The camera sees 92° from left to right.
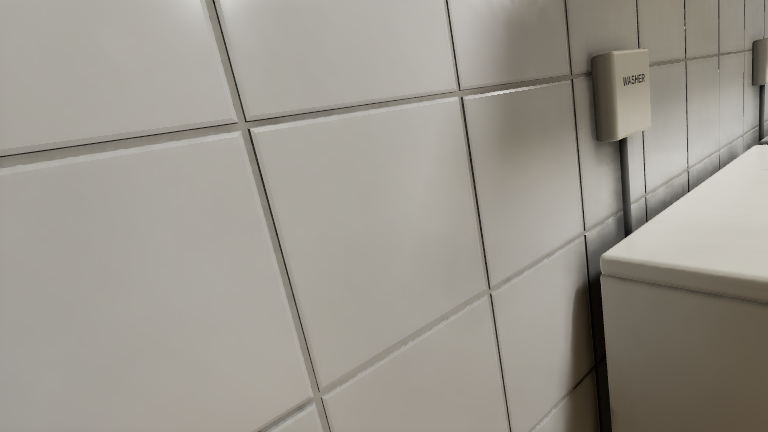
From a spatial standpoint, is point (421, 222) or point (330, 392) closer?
point (330, 392)

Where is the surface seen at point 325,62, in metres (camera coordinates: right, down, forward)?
(-0.032, -0.084, 0.204)

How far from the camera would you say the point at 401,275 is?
245 mm

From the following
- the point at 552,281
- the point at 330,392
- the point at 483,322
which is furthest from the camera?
the point at 552,281

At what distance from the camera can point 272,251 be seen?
0.635 ft

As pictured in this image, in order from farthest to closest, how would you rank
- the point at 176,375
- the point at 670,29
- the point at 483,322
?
the point at 670,29 > the point at 483,322 > the point at 176,375

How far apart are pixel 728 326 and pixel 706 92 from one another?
0.462 metres

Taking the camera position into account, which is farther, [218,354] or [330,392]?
[330,392]

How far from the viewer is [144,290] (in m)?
0.161

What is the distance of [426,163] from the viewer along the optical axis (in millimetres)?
251

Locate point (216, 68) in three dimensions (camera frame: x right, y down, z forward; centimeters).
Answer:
(-7.8, -6.8, 17.2)

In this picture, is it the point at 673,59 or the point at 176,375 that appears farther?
the point at 673,59

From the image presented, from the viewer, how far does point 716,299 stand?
0.293 metres

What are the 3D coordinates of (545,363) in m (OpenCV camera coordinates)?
(0.154, 0.140, 0.354)

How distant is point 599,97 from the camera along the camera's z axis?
0.369 metres

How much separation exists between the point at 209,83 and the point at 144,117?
0.032 meters

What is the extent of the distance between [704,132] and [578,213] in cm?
39.5

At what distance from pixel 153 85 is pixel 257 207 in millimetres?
68

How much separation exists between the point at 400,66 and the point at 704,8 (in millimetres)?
600

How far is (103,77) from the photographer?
14.9 cm

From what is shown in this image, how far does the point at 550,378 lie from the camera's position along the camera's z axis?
36.1 cm

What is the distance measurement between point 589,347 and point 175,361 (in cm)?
40.3

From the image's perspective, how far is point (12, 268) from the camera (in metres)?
0.137
